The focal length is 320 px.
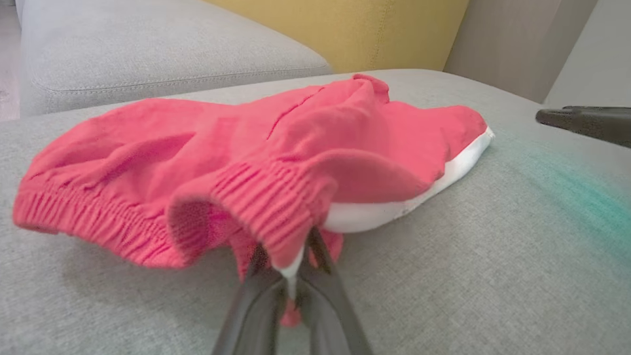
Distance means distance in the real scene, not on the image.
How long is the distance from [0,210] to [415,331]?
0.220 meters

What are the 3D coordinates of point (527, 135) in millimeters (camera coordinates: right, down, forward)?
(226, -44, 360)

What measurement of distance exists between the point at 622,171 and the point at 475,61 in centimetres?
58.5

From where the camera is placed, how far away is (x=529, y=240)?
0.210 metres

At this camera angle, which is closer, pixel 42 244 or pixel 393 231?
pixel 42 244

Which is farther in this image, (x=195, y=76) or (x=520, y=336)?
(x=195, y=76)

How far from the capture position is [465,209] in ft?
0.721

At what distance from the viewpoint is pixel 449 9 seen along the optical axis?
0.765m

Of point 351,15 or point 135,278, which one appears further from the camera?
point 351,15

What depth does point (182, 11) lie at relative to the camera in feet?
2.629

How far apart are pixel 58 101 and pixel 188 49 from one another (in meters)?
0.223

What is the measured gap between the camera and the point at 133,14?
2.267 feet

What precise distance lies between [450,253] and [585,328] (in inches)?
2.98

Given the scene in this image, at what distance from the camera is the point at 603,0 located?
2.702ft

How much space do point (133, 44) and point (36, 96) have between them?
0.568 feet

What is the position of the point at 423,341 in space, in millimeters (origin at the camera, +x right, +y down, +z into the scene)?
(47, 72, 138)

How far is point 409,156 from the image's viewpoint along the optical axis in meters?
0.216

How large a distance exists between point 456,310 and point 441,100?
1.110ft

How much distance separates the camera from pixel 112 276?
0.133 metres

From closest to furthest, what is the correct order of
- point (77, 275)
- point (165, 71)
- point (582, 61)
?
point (77, 275) < point (165, 71) < point (582, 61)

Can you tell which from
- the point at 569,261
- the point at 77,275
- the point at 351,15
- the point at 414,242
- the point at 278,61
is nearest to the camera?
the point at 77,275

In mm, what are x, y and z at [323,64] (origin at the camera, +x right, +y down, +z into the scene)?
(16, -237, 696)

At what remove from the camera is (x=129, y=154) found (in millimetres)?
137
